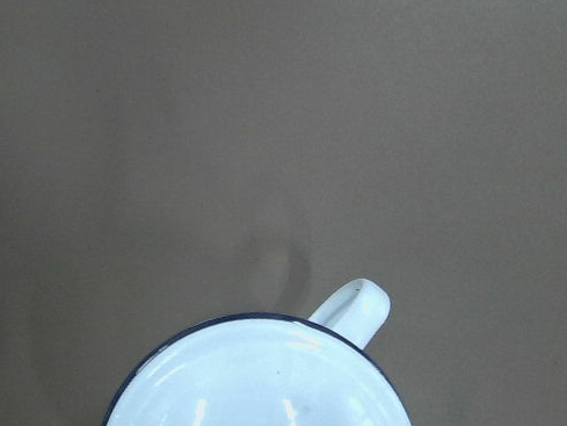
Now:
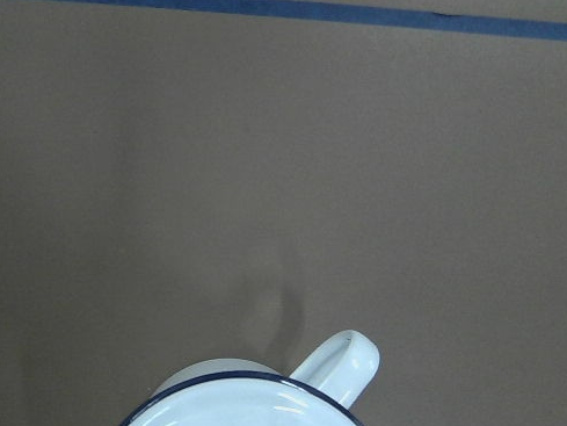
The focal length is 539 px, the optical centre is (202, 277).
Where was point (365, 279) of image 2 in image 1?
[372, 234]
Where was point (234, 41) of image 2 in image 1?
out of view
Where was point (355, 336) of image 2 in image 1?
[365, 283]
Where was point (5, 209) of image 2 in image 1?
[8, 169]
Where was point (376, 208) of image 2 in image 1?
[382, 162]
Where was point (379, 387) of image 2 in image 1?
[387, 341]
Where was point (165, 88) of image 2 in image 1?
[167, 44]
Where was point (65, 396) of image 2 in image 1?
[73, 356]
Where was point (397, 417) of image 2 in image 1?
[405, 371]
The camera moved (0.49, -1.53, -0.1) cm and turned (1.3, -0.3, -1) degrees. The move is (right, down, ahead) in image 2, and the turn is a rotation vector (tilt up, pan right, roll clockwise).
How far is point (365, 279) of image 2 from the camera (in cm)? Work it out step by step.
In image 1: (372, 234)
Lens distortion: small
Without the rotation = (372, 234) rotated by (-1.3, 0.3, 1) degrees = (375, 249)
Parallax in y = 249 - 279 = -30 px
Pixels from centre = 249 - 277 = -28 px
Depth = (focal length * move down - pixels from centre * move ahead) / parallax = (539 * (-1.53) - (-28) * (-0.1)) / (-30) = (-824.67 - 2.8) / (-30) = -827.47 / (-30) = 27.6 cm
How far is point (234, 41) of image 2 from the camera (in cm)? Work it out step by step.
In image 1: out of view, so can't triangulate
Estimated depth ≈ 28.6 cm
